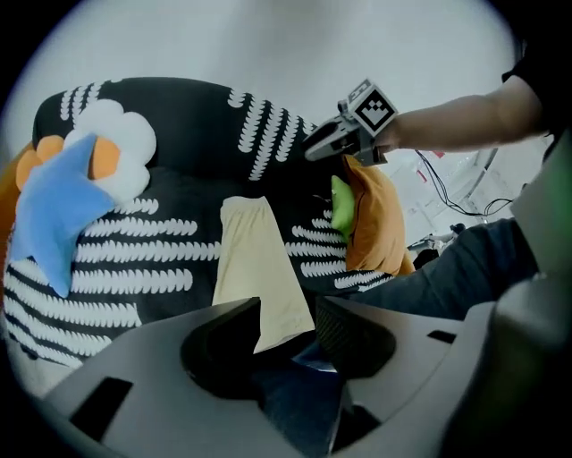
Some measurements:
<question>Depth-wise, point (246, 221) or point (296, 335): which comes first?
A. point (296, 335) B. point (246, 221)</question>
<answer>A</answer>
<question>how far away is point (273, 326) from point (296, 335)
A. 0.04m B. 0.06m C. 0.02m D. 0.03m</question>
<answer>B</answer>
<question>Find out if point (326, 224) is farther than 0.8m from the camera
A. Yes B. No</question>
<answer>B</answer>
